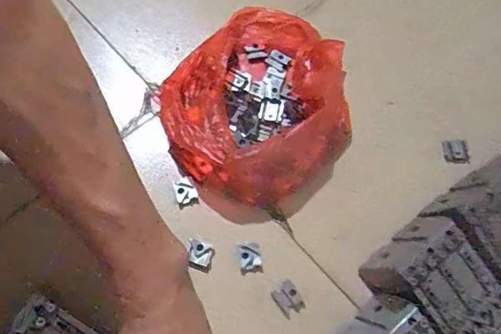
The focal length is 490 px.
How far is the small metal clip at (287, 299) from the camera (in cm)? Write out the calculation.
Endpoints: (278, 284), (297, 313)
Real size ≈ 3.3 cm
Apparent size = sqrt((297 - 278)^2 + (313 - 284)^2) = 35 px
Distance from the camera = focal length * real size / apparent size = 490 * 3.3 / 35 = 46.2 cm
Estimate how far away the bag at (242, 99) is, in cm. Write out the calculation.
Endpoints: (196, 185), (340, 41)
Real size ≈ 22.2 cm
Apparent size = sqrt((340 - 196)^2 + (185 - 41)^2) = 204 px
Distance from the camera = focal length * real size / apparent size = 490 * 22.2 / 204 = 53.3 cm
